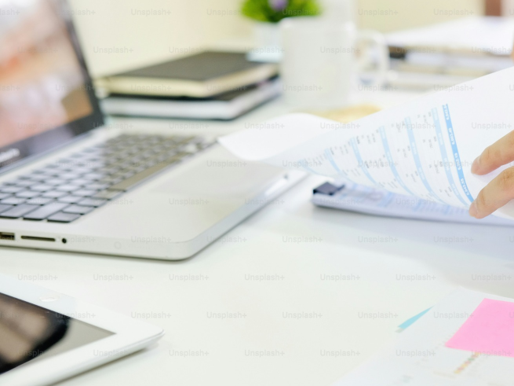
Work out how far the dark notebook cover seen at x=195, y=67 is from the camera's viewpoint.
44.1 inches
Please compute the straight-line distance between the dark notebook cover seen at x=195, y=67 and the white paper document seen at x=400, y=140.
19.6 inches
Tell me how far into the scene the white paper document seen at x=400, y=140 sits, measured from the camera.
27.3 inches
